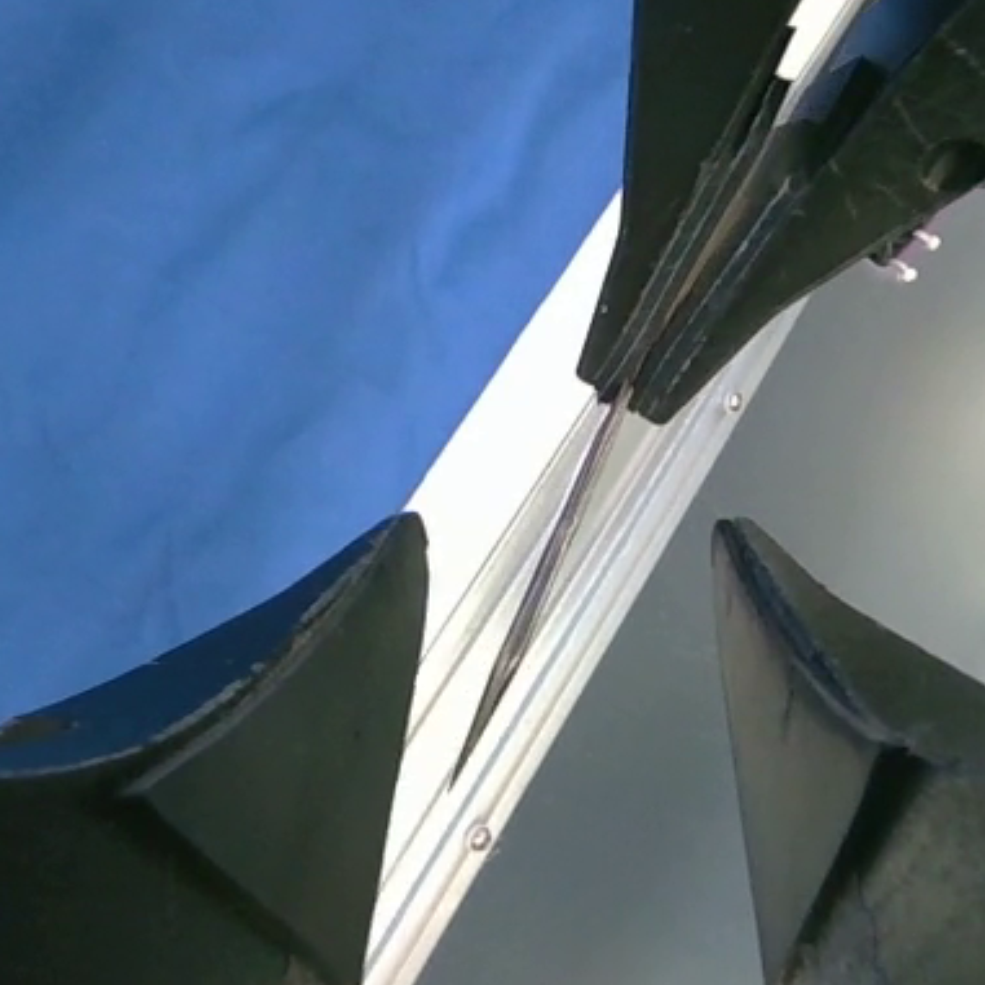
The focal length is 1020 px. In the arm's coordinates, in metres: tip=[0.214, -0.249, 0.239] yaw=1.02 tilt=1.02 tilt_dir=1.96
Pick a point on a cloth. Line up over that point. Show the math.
Cloth: pixel (208, 96)
Going straight down, the gripper lands at: (106, 402)
Error right in the picture ≈ 0.035 m
Error up in the picture ≈ 0.094 m
Picture right, in the arm's axes = (cos(yaw), sin(yaw)) = (cos(1.02), sin(1.02)) = (0.523, 0.852)
Picture up, in the arm's axes = (-sin(yaw), cos(yaw)) = (-0.852, 0.523)
Move = error right × picture right + error up × picture up = 0.035 × (0.523, 0.852) + 0.094 × (-0.852, 0.523) = (-0.062, 0.079) m
Goal = tip + move = (0.214, -0.249) + (-0.062, 0.079) = (0.152, -0.170) m
Length of the move = √((-0.062)² + 0.079²) = 0.100 m
Lined up before moving (within 0.02 m)? 0.100 ≥ 0.02, so no
